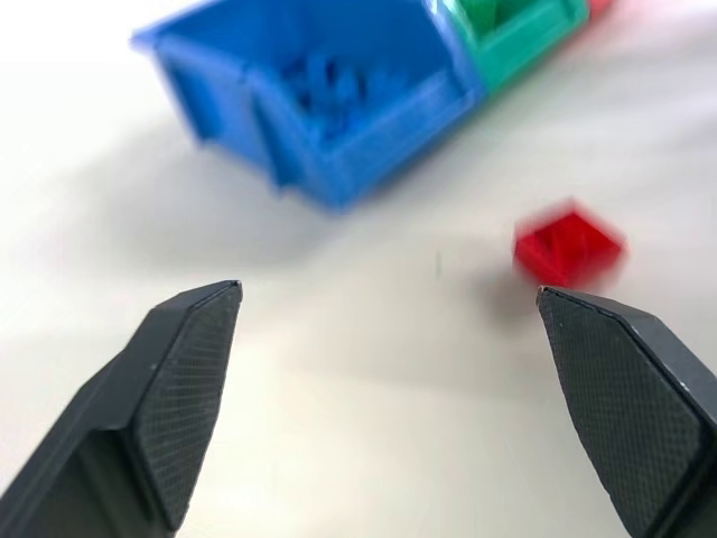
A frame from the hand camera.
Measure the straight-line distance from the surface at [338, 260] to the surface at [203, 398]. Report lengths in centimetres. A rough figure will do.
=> The vector from the surface at [338, 260] to the surface at [203, 398] has a length of 14 cm.
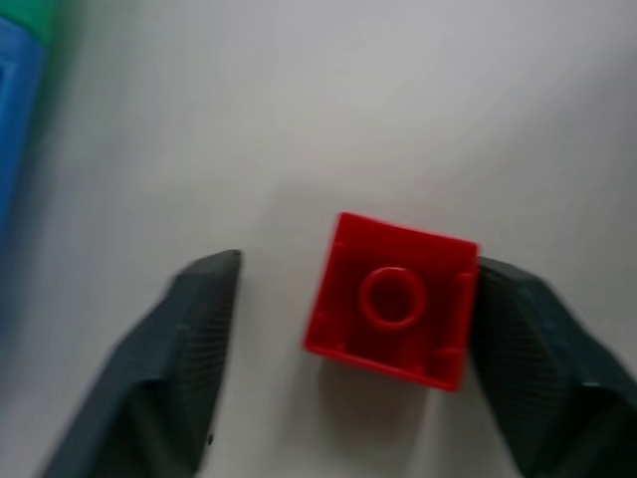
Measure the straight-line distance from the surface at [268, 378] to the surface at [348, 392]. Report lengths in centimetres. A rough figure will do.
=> The vector from the surface at [268, 378] to the surface at [348, 392] has a length of 2 cm.
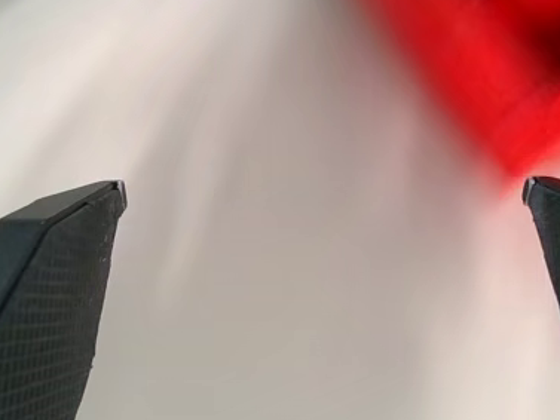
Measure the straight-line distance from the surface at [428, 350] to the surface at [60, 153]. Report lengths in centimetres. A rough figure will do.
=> The vector from the surface at [428, 350] to the surface at [60, 153] has a length of 12 cm.
